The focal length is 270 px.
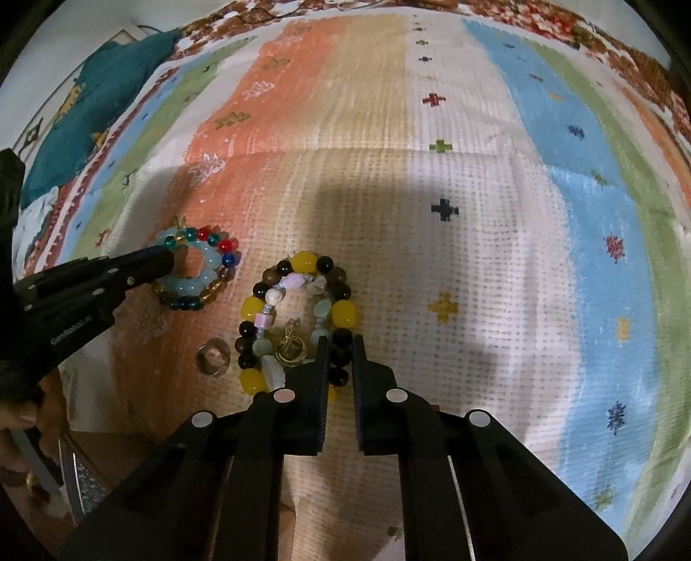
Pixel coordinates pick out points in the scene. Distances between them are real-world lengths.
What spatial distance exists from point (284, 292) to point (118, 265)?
0.10 m

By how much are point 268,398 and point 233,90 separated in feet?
1.12

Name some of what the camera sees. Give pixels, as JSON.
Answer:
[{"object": "yellow-and-black bead bracelet", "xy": [343, 312]}, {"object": "clear ring", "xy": [212, 357]}, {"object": "pastel stone bracelet", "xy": [276, 297]}]

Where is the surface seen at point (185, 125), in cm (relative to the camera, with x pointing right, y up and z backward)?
(-19.0, 18.8, -23.4)

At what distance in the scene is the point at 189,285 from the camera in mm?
152

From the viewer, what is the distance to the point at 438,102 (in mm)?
175

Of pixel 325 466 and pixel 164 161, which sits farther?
pixel 164 161

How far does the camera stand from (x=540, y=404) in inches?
3.79

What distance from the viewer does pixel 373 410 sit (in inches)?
2.90

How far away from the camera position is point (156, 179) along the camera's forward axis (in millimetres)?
208

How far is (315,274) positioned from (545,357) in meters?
0.13

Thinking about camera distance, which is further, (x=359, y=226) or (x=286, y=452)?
(x=359, y=226)

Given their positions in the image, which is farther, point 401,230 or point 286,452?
point 401,230

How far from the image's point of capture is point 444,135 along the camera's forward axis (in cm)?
16.1

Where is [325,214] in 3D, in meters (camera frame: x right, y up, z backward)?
(-0.011, 0.041, -0.155)

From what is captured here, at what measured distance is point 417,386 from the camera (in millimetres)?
115

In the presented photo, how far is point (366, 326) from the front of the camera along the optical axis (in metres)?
0.13

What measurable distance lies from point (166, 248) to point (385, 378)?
0.514ft
